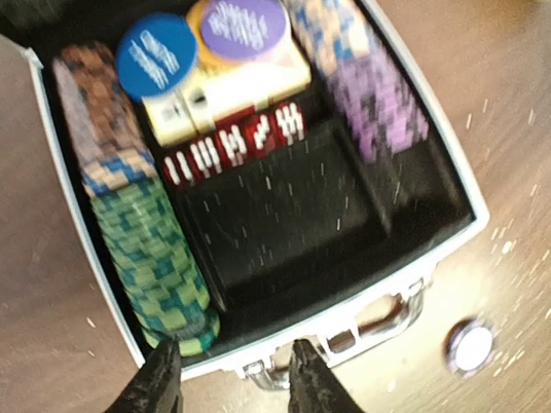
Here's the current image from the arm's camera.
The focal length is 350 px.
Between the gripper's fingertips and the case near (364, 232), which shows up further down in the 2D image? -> The gripper's fingertips.
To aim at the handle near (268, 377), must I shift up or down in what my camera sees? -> Down.
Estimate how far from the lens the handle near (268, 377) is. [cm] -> 16.6 cm.
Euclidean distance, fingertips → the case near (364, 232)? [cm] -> 12.0 cm.
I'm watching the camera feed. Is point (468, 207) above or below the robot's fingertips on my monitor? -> Above.
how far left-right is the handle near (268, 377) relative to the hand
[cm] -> Right 1.9 cm.
